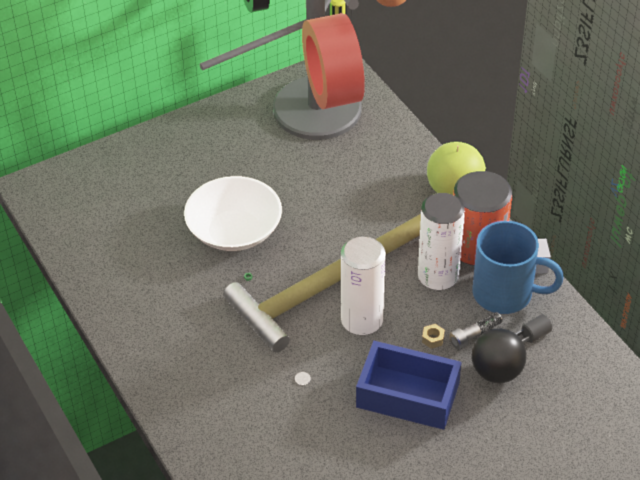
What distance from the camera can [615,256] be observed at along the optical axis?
2.486 metres

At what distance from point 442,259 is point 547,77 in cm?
70.5

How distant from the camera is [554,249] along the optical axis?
2.668m

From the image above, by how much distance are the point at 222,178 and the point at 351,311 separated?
0.297 meters

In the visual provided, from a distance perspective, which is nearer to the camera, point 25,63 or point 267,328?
point 267,328

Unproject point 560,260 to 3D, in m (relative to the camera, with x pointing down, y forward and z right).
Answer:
(0.037, 2.664, 0.435)

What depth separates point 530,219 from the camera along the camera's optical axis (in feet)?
8.875

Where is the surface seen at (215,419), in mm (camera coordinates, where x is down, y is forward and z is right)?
(216, 1775, -126)

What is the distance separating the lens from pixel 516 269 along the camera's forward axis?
1818 millimetres

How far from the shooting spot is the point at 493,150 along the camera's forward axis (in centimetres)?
330.0

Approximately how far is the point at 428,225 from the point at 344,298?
0.138 m

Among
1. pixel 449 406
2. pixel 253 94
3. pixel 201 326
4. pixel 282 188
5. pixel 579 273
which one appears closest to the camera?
pixel 449 406

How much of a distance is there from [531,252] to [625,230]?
0.605 metres

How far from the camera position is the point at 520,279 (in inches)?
72.26

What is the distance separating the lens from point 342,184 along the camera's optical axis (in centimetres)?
204.1

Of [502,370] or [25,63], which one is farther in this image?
[25,63]

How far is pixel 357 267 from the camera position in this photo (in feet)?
5.782
